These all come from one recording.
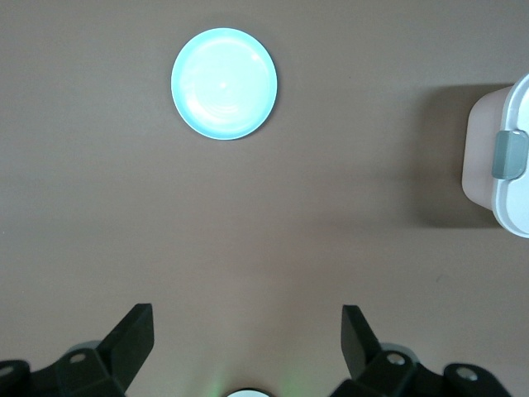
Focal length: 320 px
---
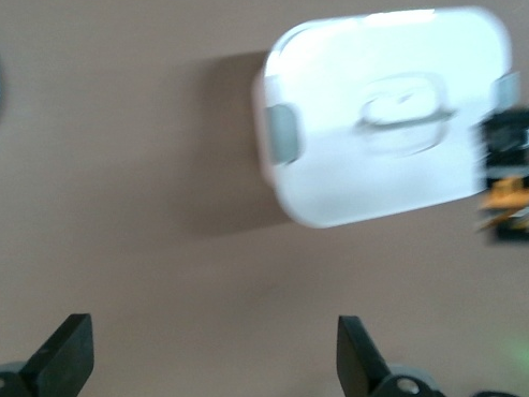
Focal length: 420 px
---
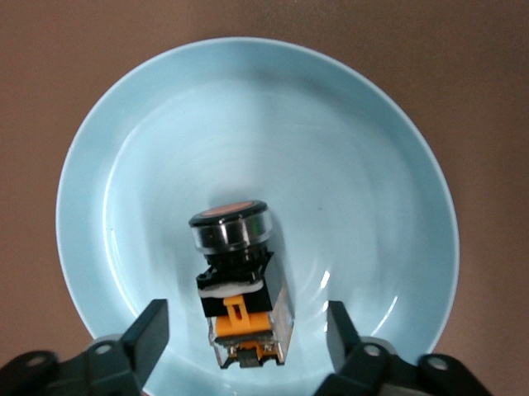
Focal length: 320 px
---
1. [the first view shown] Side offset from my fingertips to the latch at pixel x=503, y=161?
Close to 327 mm right.
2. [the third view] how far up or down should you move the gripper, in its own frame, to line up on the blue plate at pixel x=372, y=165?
80 mm up.
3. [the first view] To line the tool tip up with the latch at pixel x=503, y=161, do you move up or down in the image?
Up, toward the latch at pixel x=503, y=161.
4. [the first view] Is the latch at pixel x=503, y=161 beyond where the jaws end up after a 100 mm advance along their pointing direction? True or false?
true
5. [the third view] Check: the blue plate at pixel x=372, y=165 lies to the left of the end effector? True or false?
false
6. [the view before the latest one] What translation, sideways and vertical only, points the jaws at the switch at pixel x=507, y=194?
Shift it 147 mm right and 51 mm up.
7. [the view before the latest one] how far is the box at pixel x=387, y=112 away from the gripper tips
I estimate 409 mm.
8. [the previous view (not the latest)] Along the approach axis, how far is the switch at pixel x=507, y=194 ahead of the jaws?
52 mm ahead.
